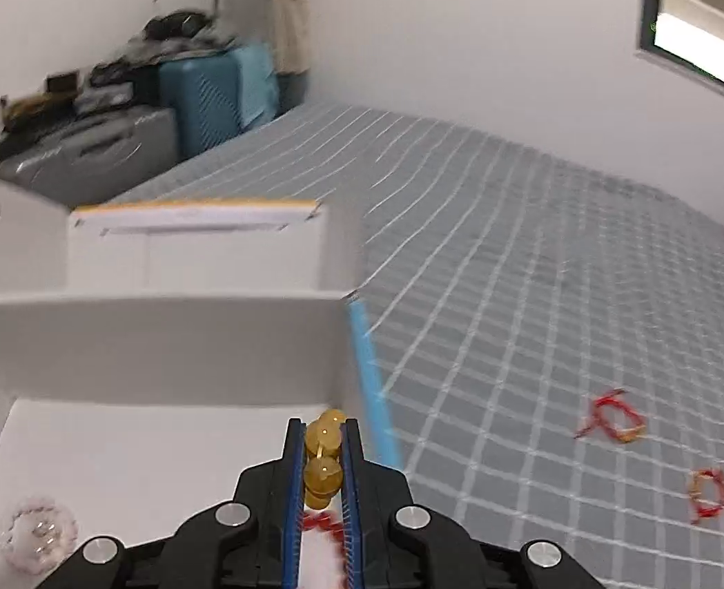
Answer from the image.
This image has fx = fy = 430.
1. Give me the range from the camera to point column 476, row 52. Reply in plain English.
That's 102.5 cm.
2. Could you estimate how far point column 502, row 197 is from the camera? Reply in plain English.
I'd estimate 89.1 cm.
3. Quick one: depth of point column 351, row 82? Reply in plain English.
121.4 cm from the camera.
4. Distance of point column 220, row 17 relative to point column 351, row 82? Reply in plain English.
approx 51.1 cm
